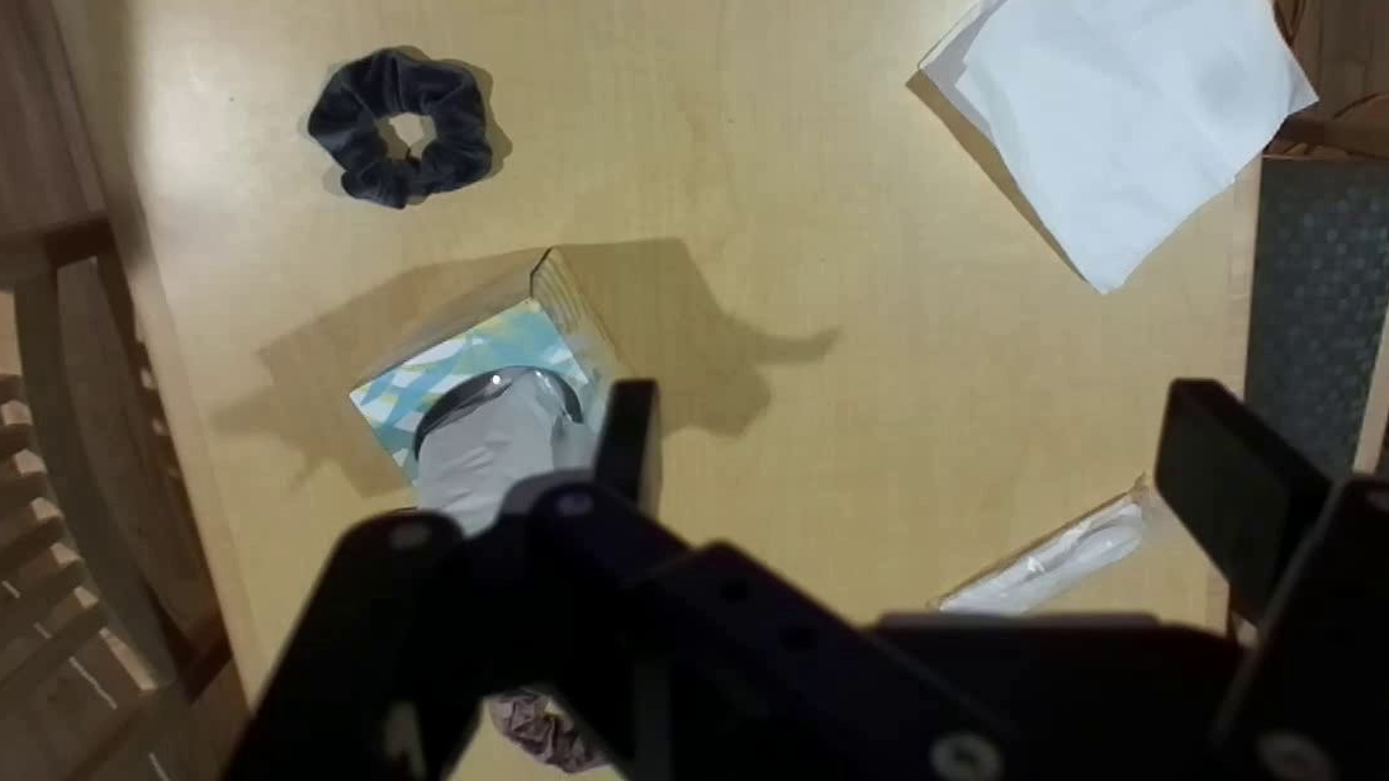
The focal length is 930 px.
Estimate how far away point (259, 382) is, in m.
0.603
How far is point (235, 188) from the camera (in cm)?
56.8
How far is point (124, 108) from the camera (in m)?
0.548
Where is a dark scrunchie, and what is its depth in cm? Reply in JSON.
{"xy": [384, 85], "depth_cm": 54.8}
